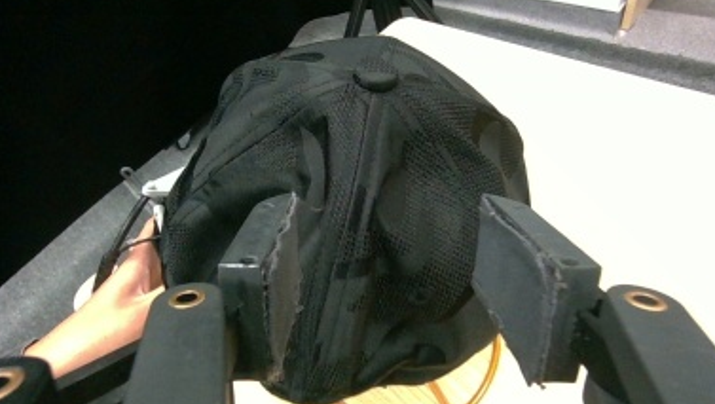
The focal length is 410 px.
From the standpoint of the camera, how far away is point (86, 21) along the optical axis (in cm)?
107.7

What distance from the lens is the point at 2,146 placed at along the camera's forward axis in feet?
3.563

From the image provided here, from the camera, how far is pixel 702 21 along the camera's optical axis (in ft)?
4.140

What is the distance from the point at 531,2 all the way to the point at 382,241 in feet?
5.418

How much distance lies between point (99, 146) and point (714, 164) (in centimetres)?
145.6

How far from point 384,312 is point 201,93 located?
4.803ft

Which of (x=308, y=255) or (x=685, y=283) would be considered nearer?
(x=308, y=255)

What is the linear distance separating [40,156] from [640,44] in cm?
182.8

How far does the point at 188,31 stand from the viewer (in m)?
1.289

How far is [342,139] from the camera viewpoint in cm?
14.1

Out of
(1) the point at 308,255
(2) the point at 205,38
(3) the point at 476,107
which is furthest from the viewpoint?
(2) the point at 205,38

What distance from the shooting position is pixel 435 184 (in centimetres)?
15.1

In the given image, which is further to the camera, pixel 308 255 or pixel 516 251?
pixel 308 255

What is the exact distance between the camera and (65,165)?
1.231 metres

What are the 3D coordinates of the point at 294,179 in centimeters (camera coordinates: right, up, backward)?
(-2.3, 0.8, -15.2)

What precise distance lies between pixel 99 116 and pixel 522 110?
4.060ft

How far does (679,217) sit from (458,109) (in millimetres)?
303

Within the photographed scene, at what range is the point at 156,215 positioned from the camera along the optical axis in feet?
1.142

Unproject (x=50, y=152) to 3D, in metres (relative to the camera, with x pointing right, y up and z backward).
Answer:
(-0.896, 0.144, -1.179)

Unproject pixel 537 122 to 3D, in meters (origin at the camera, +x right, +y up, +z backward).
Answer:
(0.196, 0.087, -0.451)

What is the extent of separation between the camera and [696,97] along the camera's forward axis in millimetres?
414

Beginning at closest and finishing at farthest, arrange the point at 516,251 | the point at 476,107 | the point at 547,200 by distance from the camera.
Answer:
1. the point at 516,251
2. the point at 476,107
3. the point at 547,200

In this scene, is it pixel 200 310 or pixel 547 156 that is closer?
pixel 200 310
